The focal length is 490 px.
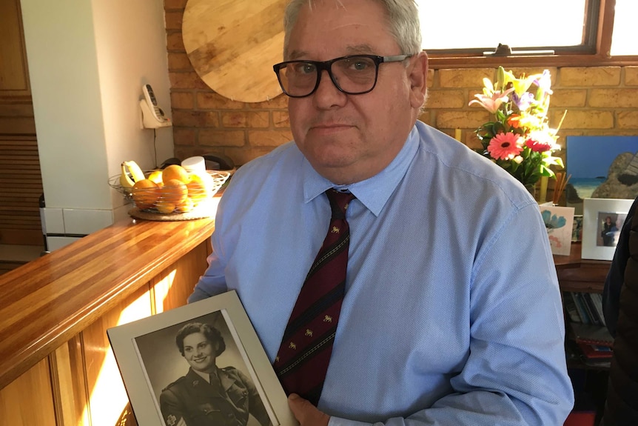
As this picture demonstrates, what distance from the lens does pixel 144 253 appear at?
1333mm

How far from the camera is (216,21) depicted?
2039mm

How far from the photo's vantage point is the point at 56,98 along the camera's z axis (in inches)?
66.8

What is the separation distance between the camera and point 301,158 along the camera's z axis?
3.57 feet

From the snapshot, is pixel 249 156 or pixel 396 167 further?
pixel 249 156

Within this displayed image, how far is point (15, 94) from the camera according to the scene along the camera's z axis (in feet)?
7.41

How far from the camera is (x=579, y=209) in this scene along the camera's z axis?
6.05 feet

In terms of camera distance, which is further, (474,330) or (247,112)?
(247,112)

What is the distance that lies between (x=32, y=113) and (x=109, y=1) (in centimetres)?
86

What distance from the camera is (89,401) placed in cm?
112

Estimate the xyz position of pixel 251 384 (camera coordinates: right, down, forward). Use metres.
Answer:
(-0.12, 0.30, 0.85)

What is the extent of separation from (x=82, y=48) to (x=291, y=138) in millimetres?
861

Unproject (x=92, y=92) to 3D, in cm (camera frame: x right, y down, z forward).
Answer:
(-77, -41, 168)

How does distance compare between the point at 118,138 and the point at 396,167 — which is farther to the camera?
the point at 118,138

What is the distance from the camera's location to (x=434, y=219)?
0.87 m

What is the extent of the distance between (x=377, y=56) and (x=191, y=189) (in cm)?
97

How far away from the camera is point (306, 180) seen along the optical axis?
1.01 meters

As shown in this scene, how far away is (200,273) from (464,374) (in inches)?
43.7

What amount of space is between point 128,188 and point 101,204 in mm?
197

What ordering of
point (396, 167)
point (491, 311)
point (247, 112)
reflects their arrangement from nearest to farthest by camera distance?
point (491, 311), point (396, 167), point (247, 112)

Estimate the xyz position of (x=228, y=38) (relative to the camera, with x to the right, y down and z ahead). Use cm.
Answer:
(-38, -72, 205)

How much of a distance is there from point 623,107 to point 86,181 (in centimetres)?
199

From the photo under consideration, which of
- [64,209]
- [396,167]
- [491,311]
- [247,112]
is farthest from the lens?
[247,112]
